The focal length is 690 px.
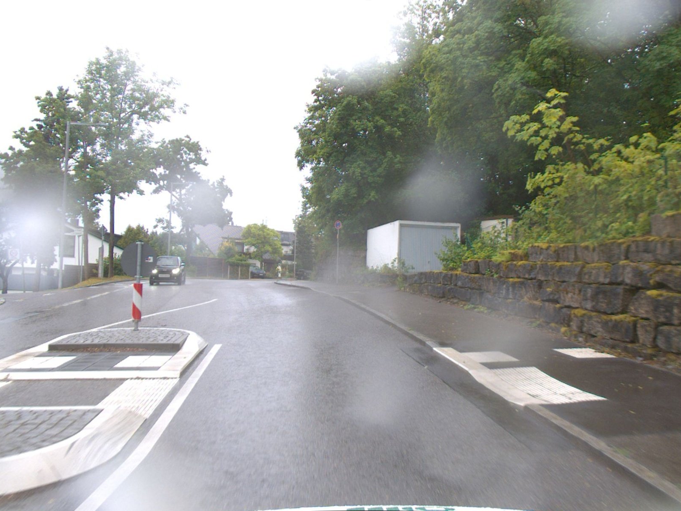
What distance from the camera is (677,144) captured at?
1043cm

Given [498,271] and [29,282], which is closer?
[29,282]

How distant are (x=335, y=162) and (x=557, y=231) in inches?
994

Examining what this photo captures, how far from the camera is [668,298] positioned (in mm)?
9059

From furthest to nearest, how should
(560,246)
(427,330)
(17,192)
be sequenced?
1. (560,246)
2. (427,330)
3. (17,192)

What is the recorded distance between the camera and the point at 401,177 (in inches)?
1430

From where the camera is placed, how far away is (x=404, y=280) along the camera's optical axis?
2447 centimetres

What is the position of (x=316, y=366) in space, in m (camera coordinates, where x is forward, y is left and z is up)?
(8.99, 0.30, -1.37)

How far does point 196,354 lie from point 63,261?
15.7 ft

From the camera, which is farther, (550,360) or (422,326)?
(422,326)

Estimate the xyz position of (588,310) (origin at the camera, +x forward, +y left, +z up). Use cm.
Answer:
(1117, -407, -86)

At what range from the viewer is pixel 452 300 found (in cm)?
1810

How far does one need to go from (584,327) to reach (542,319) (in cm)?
173

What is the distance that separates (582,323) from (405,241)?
65.4ft

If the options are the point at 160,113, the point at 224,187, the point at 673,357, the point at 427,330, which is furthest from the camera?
the point at 224,187

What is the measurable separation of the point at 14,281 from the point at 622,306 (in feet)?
27.6

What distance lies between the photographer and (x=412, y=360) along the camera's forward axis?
9314 mm

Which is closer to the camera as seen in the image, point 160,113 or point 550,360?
point 550,360

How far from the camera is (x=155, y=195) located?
11.8 meters

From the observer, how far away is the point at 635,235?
410 inches

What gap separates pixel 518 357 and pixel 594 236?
3233 millimetres

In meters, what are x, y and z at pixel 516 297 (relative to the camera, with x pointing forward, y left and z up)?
(14.64, -3.79, -0.86)

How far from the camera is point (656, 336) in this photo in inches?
360
